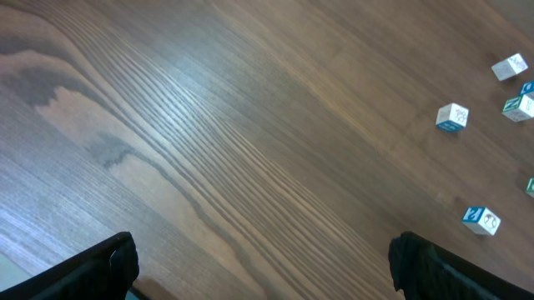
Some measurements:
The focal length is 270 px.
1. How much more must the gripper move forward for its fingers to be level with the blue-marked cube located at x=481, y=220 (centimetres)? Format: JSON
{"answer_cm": 23.7}
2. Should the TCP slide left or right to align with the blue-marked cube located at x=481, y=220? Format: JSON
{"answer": "right"}
